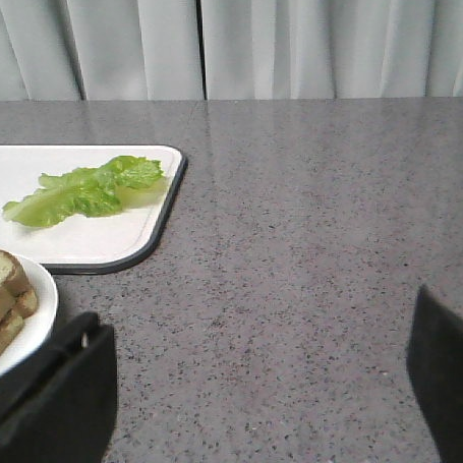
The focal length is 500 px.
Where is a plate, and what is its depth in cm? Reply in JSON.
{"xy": [36, 330], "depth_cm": 35.8}
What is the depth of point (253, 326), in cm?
36.8
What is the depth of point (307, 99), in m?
0.78
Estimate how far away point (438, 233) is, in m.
0.46
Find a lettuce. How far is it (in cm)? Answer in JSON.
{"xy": [93, 192], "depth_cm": 50.3}
